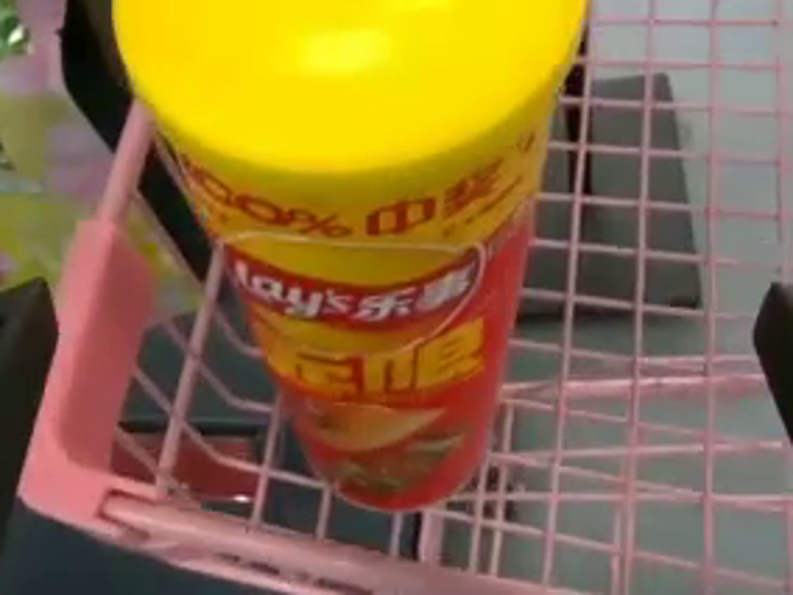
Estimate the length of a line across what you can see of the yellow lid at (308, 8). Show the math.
True size ≈ 6.9 cm
Edge pixels: (115, 8), (582, 8)
Apparent size = 582 − 115 = 467 px
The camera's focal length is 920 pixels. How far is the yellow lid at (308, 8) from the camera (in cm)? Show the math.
Distance = focal length × true size / apparent size = 920 × 6.9 / 467 = 13.6 cm
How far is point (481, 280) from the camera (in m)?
0.177
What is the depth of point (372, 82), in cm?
13.1
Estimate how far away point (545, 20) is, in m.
0.131
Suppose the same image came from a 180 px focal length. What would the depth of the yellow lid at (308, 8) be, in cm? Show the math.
Distance = focal length × true size / apparent size = 180 × 6.9 / 467 = 2.7 cm
